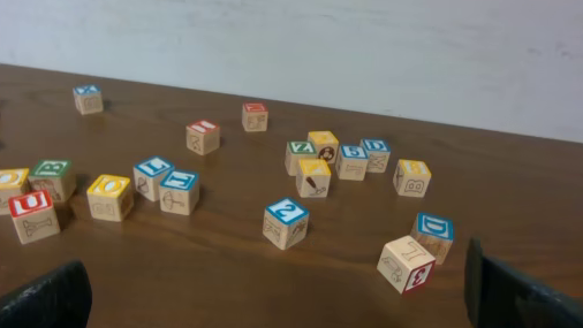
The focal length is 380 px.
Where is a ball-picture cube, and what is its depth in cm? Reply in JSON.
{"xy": [179, 184], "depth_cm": 35.4}
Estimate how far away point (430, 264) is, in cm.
30.4
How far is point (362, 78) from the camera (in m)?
0.566
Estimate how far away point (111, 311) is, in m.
0.269
